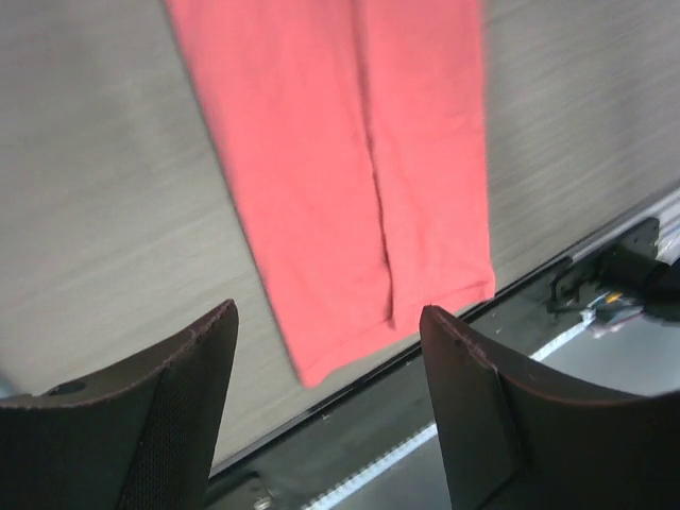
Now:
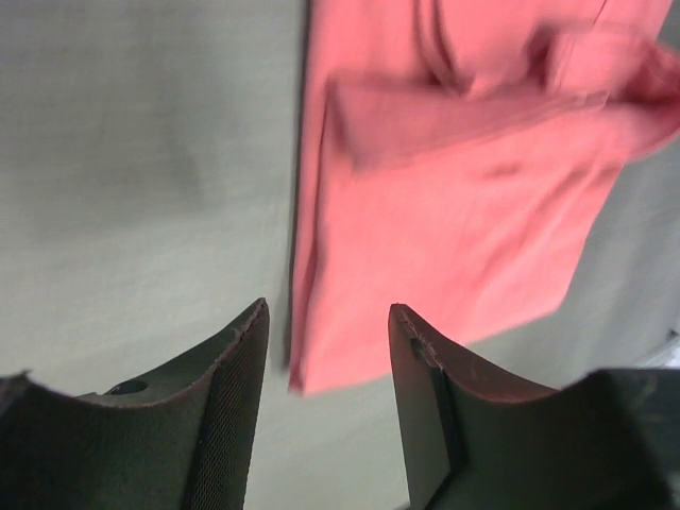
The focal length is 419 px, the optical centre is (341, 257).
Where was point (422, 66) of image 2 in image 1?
out of view
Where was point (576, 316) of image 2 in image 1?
[543, 104]
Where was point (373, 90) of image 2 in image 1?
out of view
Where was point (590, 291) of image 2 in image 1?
[547, 73]
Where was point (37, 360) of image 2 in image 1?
[4, 123]
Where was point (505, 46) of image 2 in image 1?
out of view
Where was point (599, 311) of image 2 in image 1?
[577, 100]
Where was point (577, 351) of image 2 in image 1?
[570, 151]
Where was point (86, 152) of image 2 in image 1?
out of view
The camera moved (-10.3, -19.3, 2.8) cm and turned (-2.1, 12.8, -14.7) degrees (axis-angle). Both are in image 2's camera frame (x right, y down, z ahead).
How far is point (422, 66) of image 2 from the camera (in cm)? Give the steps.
Same point in image 1: out of view, so can't triangulate
Estimated depth ≈ 20.0 cm
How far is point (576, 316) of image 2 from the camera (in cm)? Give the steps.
Same point in image 1: (543, 104)
Lens distortion: small
With the camera's turn undone = (543, 104) rotated by (2.1, -12.8, 14.7) degrees = (470, 141)
Parallax in y = 141 - 316 = -175 px
Pixels from centre = 141 - 257 = -116 px
Depth = (focal length * move down - pixels from centre * move ahead) / parallax = (419 * (-19.3) - (-116) * 2.8) / (-175) = (-8086.7 - (-324.8)) / (-175) = -7761.9 / (-175) = 44.4 cm
